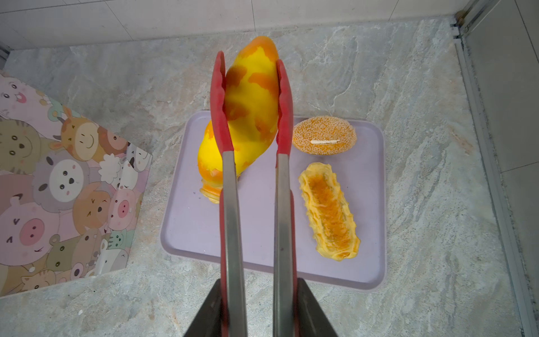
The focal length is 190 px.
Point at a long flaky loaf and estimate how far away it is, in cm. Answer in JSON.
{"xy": [329, 216], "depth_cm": 28.4}
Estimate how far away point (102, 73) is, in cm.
46.9
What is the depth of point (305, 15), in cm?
43.3
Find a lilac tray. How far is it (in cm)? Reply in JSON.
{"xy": [198, 233], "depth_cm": 34.3}
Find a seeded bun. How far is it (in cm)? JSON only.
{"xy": [324, 138], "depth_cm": 31.0}
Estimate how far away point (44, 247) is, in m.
0.220
